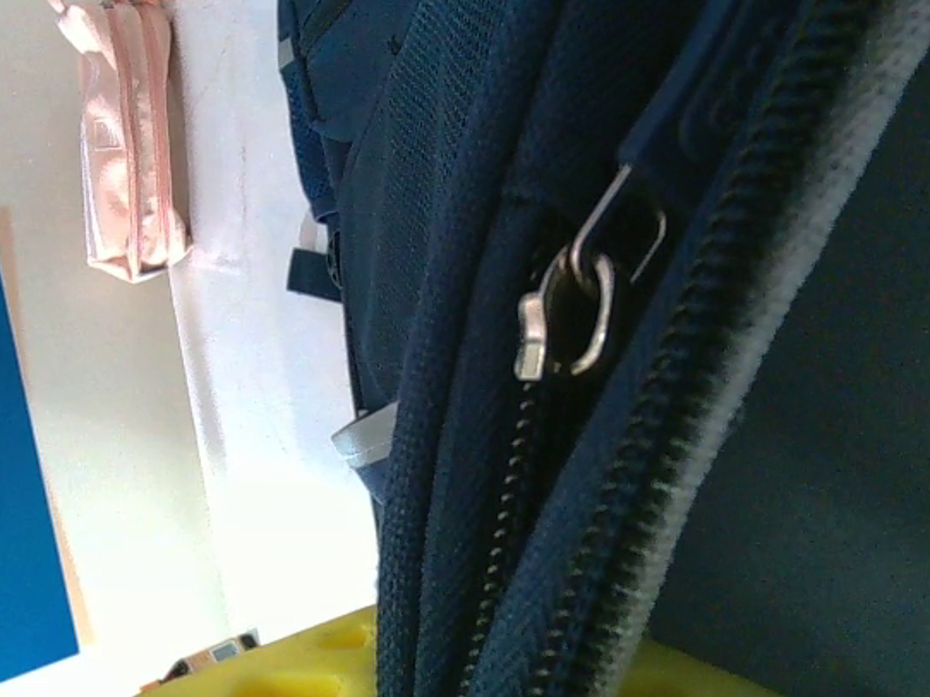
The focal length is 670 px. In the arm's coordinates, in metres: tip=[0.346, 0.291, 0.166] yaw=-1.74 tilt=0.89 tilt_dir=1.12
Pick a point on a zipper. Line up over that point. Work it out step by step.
Zipper: at (661, 151)
Where the gripper would land: (869, 434)
Gap right in the picture ≈ 0.030 m (measured in the arm's xy plane; from this camera angle, the point appears left of the landing spot)
Gap up in the picture ≈ 0.061 m
Picture right, in the arm's axes = (cos(yaw), sin(yaw)) = (cos(-1.74), sin(-1.74)) = (-0.168, -0.986)
Picture up, in the arm's axes = (-sin(yaw), cos(yaw)) = (0.986, -0.168)
Move = gap right * picture right + gap up * picture up = 0.030 * (-0.168, -0.986) + 0.061 * (0.986, -0.168) = (0.055, -0.040) m
Goal = tip + move = (0.346, 0.291) + (0.055, -0.040) = (0.401, 0.251) m
Distance to move = sqrt(0.055^2 + (-0.040)^2) = 0.068 m
Lined up before the move (within 0.02 m)? 0.068 >= 0.02, so no
